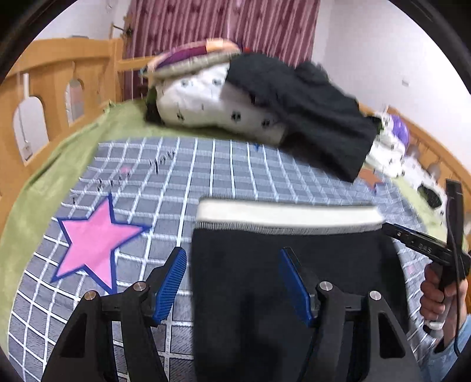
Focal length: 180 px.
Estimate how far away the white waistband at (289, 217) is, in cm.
23.1
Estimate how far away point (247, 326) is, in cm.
13.9
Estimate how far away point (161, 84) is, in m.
0.473
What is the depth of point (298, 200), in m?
0.348
